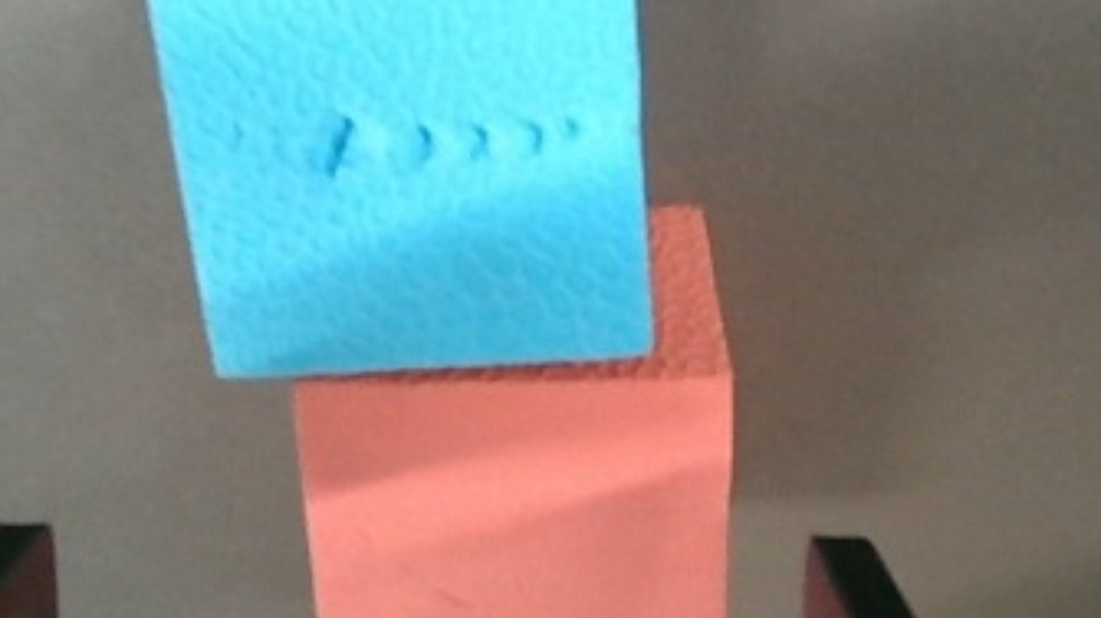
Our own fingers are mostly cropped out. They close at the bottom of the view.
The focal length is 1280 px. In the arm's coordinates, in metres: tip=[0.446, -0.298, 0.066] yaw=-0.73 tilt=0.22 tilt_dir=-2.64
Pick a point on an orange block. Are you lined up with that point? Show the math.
Orange block: pixel (514, 524)
Going straight down, the gripper lands at: (448, 524)
Offset right in the picture ≈ 0.009 m
Offset up in the picture ≈ 0.000 m
Picture right, in the arm's axes = (cos(yaw), sin(yaw)) = (cos(-0.73), sin(-0.73)) = (0.745, -0.667)
Picture up, in the arm's axes = (-sin(yaw), cos(yaw)) = (0.667, 0.745)
Move = offset right × picture right + offset up × picture up = 0.009 × (0.745, -0.667) + 0.000 × (0.667, 0.745) = (0.007, -0.006) m
New position = tip + move = (0.446, -0.298) + (0.007, -0.006) = (0.453, -0.304) m
Length of the move = √(0.007² + (-0.006)²) = 0.009 m
Lined up (within 0.02 m)? 0.009 < 0.02, so yes
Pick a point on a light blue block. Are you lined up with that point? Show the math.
Light blue block: pixel (396, 54)
Going straight down, the gripper lands at: (448, 524)
Offset right in the picture ≈ -0.003 m
Offset up in the picture ≈ 0.070 m
Picture right, in the arm's axes = (cos(yaw), sin(yaw)) = (cos(-0.73), sin(-0.73)) = (0.745, -0.667)
Picture up, in the arm's axes = (-sin(yaw), cos(yaw)) = (0.667, 0.745)
Move = offset right × picture right + offset up × picture up = -0.003 × (0.745, -0.667) + 0.070 × (0.667, 0.745) = (0.044, 0.054) m
New position = tip + move = (0.446, -0.298) + (0.044, 0.054) = (0.490, -0.244) m
Length of the move = √(0.044² + 0.054²) = 0.070 m
Lined up (within 0.02 m)? 0.070 ≥ 0.02, so no
